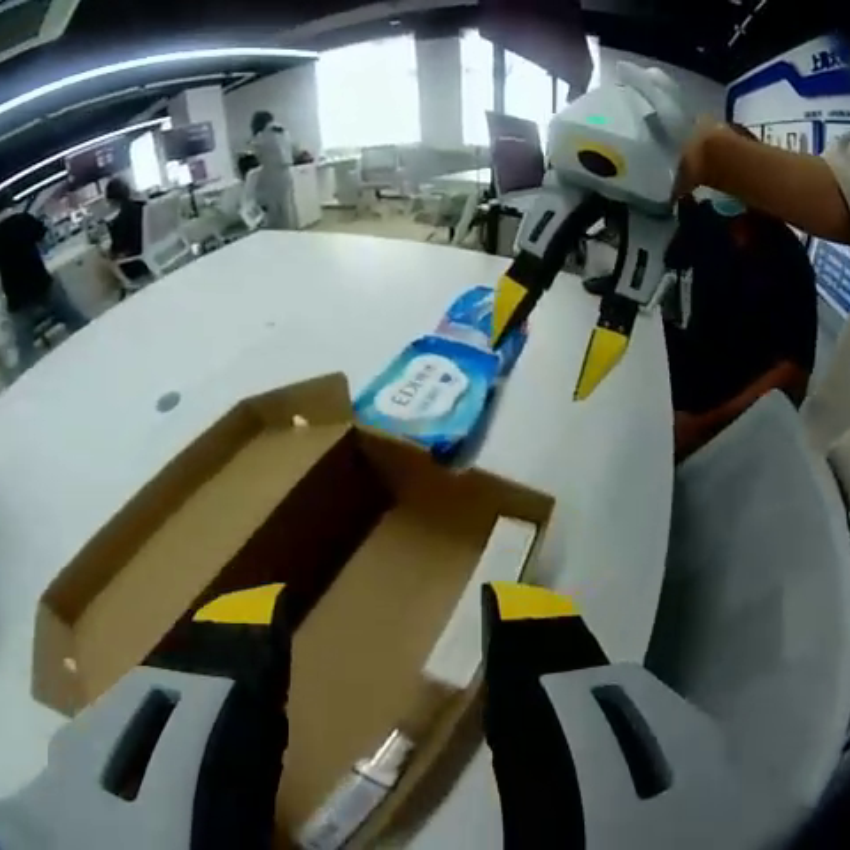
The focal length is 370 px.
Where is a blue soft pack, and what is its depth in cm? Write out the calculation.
Position in the image: (427, 399)
Edges: (386, 370), (482, 412)
Size in the image = sqrt((482 - 386)^2 + (412 - 370)^2) = 105 px
True size ≈ 11.1 cm
Distance from the camera = focal length * true size / size in the image = 370 * 11.1 / 105 = 39.1 cm
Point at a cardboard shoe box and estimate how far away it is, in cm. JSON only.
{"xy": [316, 503], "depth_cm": 25.7}
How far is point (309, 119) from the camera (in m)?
3.928
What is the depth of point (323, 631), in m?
0.241
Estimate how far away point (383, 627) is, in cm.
24.3
